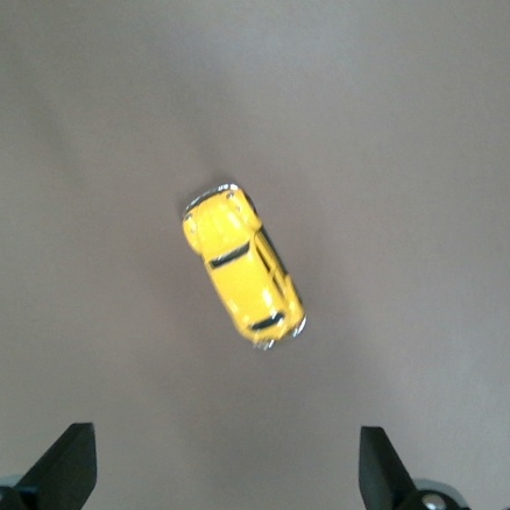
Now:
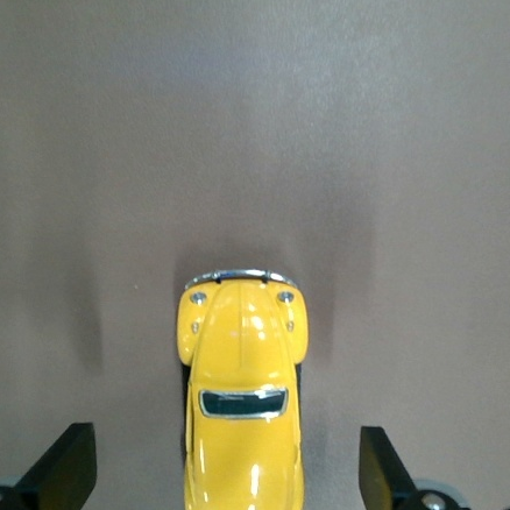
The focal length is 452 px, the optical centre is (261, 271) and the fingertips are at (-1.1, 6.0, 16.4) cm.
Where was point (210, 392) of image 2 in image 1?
[212, 258]
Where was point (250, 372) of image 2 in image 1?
[228, 241]
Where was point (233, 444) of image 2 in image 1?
[234, 279]
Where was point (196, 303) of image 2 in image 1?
[188, 219]
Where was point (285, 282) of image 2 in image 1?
[229, 188]
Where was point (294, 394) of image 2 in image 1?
[255, 241]
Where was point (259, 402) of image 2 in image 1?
[236, 252]
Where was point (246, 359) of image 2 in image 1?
[221, 232]
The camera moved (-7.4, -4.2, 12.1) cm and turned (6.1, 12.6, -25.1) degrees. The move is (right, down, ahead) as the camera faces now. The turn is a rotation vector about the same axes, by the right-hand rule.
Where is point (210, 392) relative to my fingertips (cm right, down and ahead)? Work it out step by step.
Same point in image 1: (212, 258)
Lens distortion: small
With the camera's turn undone = (212, 258) rotated by (-6.1, -12.6, 25.1) degrees = (111, 263)
Shift in y = 263 − 392 = -129 px
Pixels from centre = 263 − 271 = -8 px
Depth = (focal length × move down − pixels from centre × move ahead) / shift = (452 × (-4.2) − (-8) × 12.1) / (-129) = (-1898.4 − (-96.8)) / (-129) = -1801.6 / (-129) = 14.0 cm
Right of the camera = (x − centre x) × depth / focal length = (210 − 261) × 14.0 / 452 = -1.6 cm
Down from the camera = (y − centre y) × depth / focal length = (392 − 271) × 14.0 / 452 = 3.7 cm
Offset = (right, down, depth) − fingertips = (-1.6, 3.7, 14.0) − (-1.1, 6.0, 16.4) = (-0.5, -2.3, -2.4) cm
Would closing now pinch that exact spot? no
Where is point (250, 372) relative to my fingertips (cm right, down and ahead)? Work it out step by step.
Same point in image 1: (228, 241)
Lens distortion: small
With the camera's turn undone = (228, 241) rotated by (-6.1, -12.6, 25.1) degrees = (134, 254)
Shift in y = 254 − 372 = -118 px
Pixels from centre = 254 − 271 = -17 px
Depth = (focal length × move down − pixels from centre × move ahead) / shift = (452 × (-4.2) − (-17) × 12.1) / (-118) = (-1898.4 − (-205.7)) / (-118) = -1692.7 / (-118) = 14.3 cm
Right of the camera = (x − centre x) × depth / focal length = (250 − 261) × 14.3 / 452 = -0.3 cm
Down from the camera = (y − centre y) × depth / focal length = (372 − 271) × 14.3 / 452 = 3.2 cm
Offset = (right, down, depth) − fingertips = (-0.3, 3.2, 14.3) − (-1.1, 6.0, 16.4) = (0.8, -2.8, -2.1) cm
Would closing now pinch that exact spot? no
